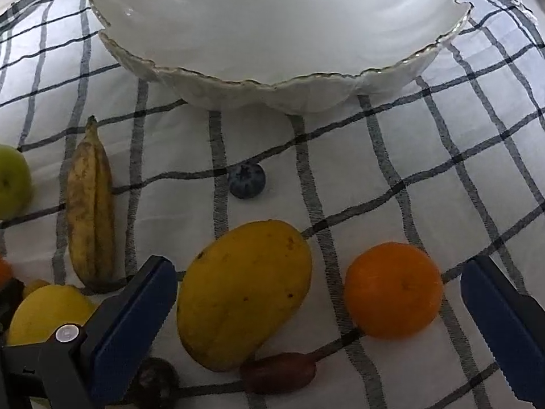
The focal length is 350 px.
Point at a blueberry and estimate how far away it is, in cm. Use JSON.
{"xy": [247, 181], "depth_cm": 18.6}
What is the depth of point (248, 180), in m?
0.186
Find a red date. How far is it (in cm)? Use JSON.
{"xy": [279, 372], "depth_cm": 13.1}
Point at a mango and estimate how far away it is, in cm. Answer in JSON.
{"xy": [242, 300], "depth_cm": 13.2}
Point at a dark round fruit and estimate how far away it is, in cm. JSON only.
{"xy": [155, 385], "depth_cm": 11.8}
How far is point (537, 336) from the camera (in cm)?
6.1
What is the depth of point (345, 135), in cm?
22.4
